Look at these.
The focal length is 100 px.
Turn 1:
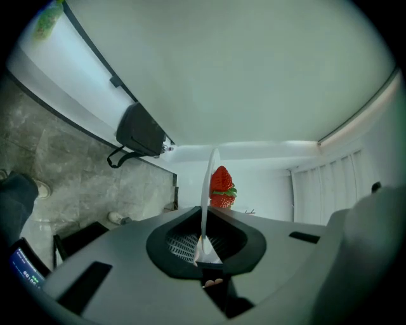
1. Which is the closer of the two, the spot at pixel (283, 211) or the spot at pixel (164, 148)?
the spot at pixel (164, 148)
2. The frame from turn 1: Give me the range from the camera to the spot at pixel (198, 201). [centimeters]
192.6 centimetres
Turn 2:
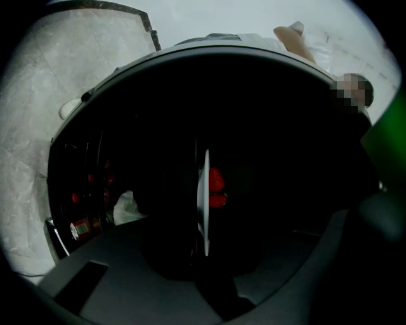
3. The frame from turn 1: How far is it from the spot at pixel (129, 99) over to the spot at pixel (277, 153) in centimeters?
154.3 centimetres
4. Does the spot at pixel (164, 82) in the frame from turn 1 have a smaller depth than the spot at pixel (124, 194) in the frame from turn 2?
no
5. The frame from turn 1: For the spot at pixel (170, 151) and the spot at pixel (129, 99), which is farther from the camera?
the spot at pixel (170, 151)
